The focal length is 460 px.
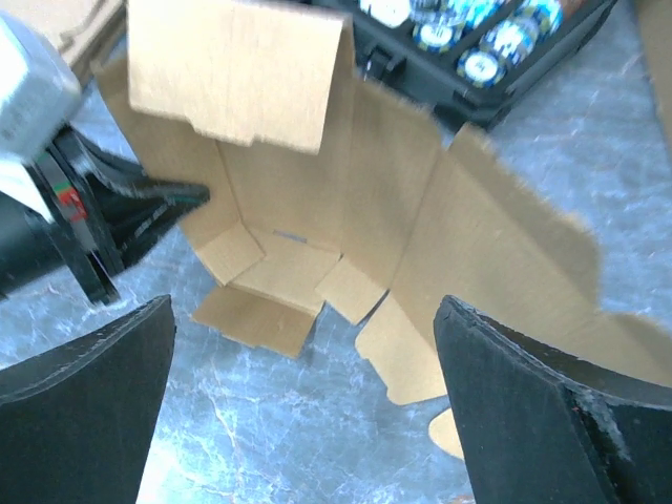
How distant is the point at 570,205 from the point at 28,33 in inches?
15.68

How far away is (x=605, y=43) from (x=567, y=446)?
526 mm

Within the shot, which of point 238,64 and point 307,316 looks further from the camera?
point 307,316

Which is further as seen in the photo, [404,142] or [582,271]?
[404,142]

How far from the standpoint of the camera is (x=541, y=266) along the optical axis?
18.7 cm

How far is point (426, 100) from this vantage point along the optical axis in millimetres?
418

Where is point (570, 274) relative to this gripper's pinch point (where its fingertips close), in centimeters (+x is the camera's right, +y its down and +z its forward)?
(9.9, -0.9, 2.7)

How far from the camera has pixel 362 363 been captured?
344 mm

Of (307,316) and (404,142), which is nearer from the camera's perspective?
(404,142)

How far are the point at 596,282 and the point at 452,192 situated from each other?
7.0 cm

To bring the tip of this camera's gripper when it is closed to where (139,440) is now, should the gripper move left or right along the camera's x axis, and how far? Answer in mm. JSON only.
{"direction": "left", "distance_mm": 40}

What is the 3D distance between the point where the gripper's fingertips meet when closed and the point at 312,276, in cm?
22.3

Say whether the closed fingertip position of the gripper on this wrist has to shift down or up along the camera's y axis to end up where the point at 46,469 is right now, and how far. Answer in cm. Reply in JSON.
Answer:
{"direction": "down", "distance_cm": 2.0}

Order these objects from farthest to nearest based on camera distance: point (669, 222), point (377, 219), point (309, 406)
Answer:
point (669, 222)
point (309, 406)
point (377, 219)

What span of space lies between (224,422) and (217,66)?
25.1cm

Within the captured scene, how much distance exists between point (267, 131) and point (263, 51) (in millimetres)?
30

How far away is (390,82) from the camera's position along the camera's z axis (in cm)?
43.7

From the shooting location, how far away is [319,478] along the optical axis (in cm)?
31.2

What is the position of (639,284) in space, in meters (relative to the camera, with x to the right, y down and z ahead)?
(0.240, 0.025, 0.372)

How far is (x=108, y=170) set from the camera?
0.23 metres

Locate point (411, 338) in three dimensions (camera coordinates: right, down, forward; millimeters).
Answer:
(57, 67, 352)

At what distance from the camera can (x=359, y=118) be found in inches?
8.77

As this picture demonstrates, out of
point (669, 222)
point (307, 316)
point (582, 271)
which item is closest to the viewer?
point (582, 271)

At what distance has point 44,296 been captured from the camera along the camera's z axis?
363 millimetres

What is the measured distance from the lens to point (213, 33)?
0.17 metres

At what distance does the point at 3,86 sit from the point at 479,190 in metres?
0.18

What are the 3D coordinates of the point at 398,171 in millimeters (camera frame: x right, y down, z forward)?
(32, -41, 234)
